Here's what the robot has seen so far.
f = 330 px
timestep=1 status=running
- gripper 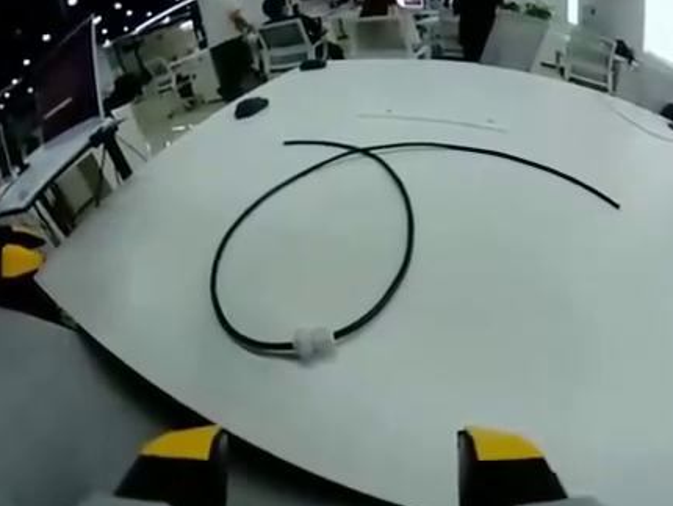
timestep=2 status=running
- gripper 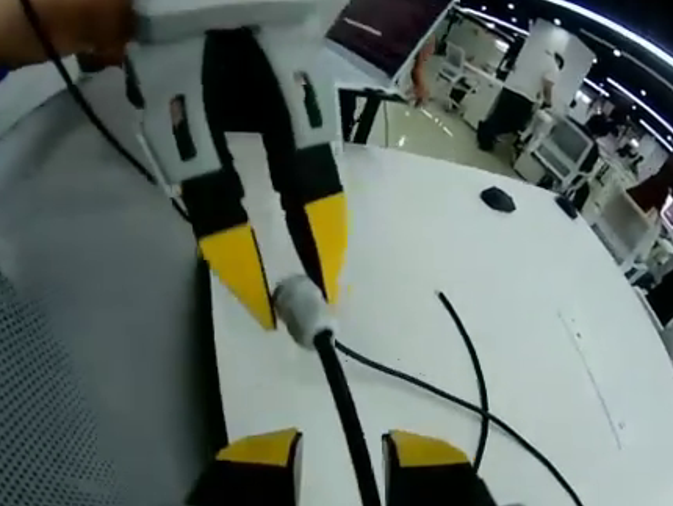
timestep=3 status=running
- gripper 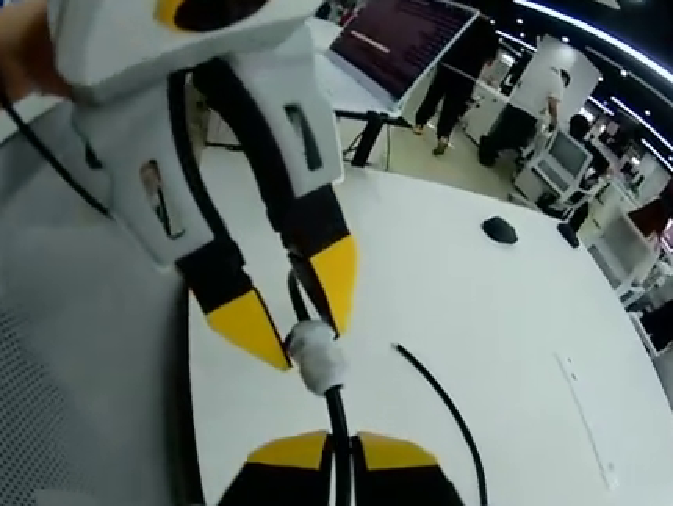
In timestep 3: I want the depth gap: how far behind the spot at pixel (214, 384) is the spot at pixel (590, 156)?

by 1671 mm

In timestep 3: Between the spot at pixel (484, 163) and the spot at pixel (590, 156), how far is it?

It's about 1433 mm.

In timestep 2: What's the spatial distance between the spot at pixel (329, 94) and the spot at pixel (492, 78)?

Straight line: 4289 mm.

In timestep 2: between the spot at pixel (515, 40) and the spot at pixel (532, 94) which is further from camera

the spot at pixel (515, 40)

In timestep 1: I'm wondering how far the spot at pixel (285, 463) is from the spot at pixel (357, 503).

About 59 mm apart.

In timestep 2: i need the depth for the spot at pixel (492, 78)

The camera is 3346 mm from the spot at pixel (492, 78).

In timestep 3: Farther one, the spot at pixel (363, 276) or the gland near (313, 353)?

The spot at pixel (363, 276) is further.

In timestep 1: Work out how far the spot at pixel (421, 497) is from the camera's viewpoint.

Roughly 160 mm from the viewpoint.

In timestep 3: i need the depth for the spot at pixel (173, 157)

93 mm from the camera.

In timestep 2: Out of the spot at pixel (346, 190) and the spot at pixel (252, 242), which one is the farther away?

The spot at pixel (346, 190), I'd say.

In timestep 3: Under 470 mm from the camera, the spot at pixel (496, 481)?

Yes.

